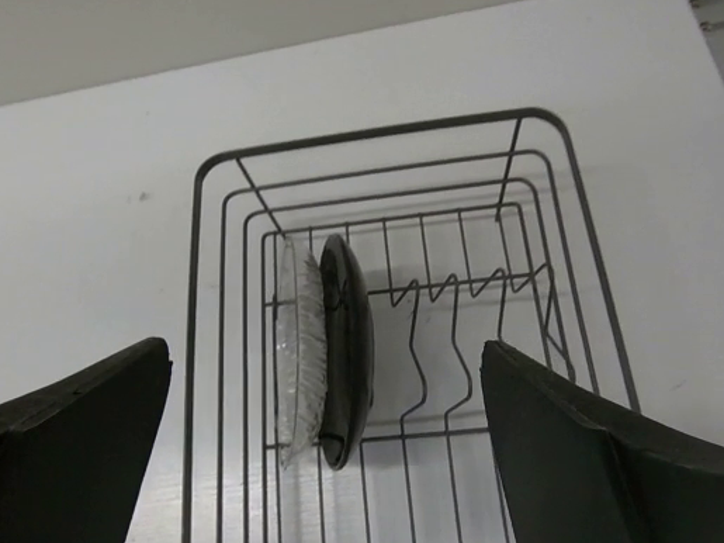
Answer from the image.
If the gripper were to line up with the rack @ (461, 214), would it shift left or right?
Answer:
right
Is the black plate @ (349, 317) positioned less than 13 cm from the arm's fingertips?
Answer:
nope
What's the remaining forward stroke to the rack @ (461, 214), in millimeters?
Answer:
259 mm
